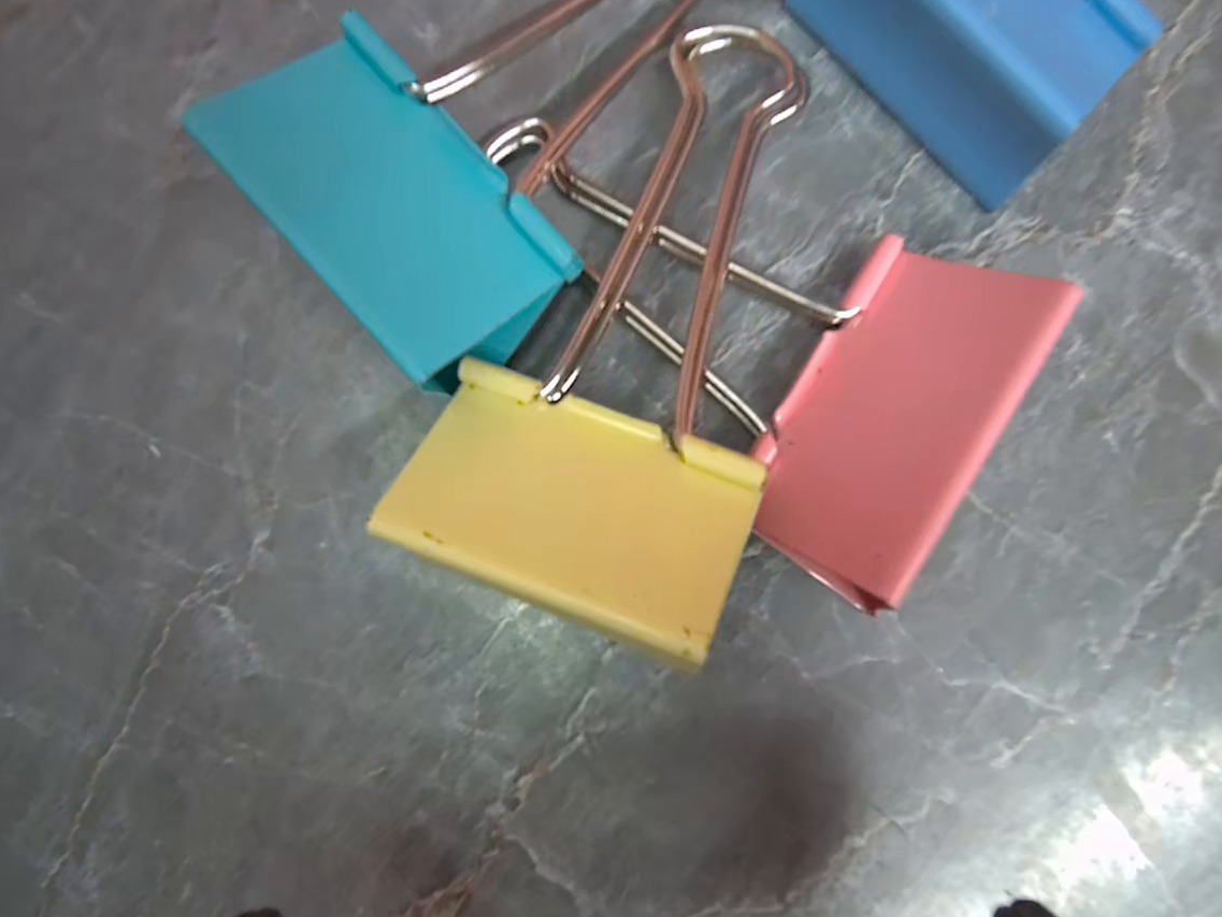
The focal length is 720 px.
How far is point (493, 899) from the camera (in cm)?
12.3
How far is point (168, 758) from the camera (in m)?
0.125
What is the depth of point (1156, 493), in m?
0.126
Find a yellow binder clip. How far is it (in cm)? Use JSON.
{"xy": [585, 506], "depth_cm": 10.6}
